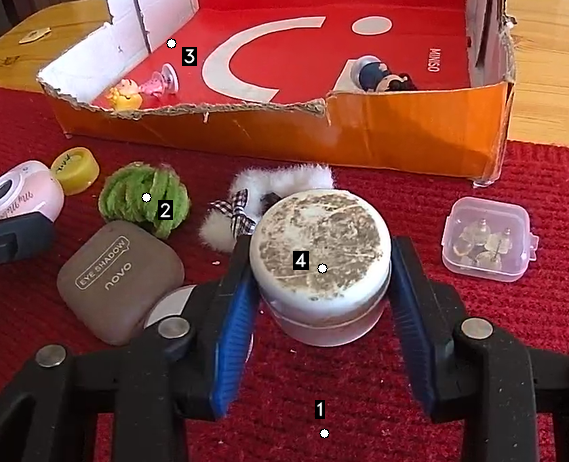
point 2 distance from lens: 17.6 centimetres
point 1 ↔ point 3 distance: 32.7 centimetres
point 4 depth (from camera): 9.6 centimetres
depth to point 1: 12.7 centimetres
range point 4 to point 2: 10.8 centimetres
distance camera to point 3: 33.2 centimetres
